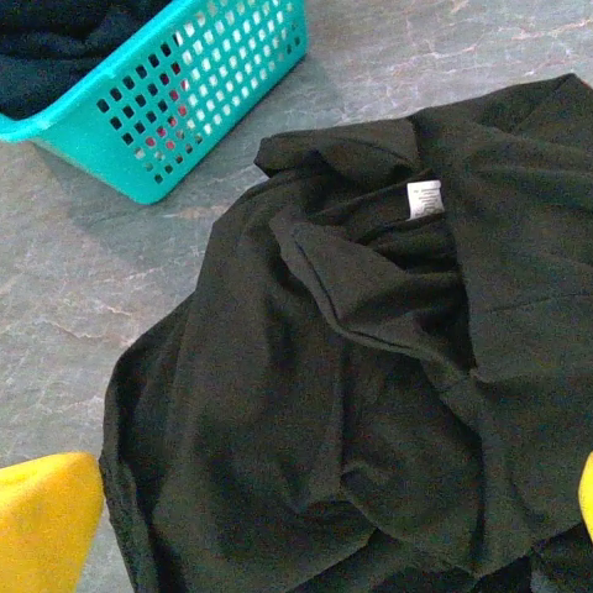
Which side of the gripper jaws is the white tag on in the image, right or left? right
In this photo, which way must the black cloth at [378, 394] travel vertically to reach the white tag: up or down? up
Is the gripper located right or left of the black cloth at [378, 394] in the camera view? left
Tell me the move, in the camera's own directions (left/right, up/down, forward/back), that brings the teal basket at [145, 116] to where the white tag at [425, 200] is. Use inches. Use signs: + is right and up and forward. +6.4, -2.8, -3.3
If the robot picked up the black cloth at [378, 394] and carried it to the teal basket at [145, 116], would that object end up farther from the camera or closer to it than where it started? farther
